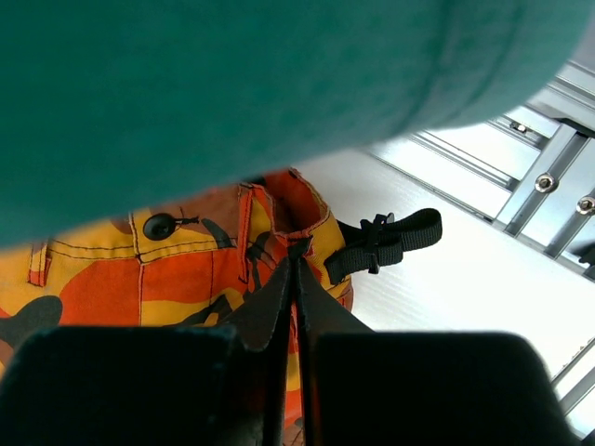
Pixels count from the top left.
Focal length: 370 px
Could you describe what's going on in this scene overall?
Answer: A patterned cloth item in orange, yellow and dark tones, with a black strap and buckle, lies on a white surface. A blurry teal shape fills the top of the view, and dark gripper fingers reach in from the bottom. Metal framing rails with bolts are visible at the right.
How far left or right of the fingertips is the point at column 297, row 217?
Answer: About 2 mm right, I think.
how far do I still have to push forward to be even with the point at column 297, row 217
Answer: Looks like 47 mm.
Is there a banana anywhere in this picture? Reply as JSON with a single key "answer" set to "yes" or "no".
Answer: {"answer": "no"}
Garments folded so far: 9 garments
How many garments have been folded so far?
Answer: 9 garments
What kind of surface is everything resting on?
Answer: A plain white surface
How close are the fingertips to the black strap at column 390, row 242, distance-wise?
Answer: Distance is 53 mm.
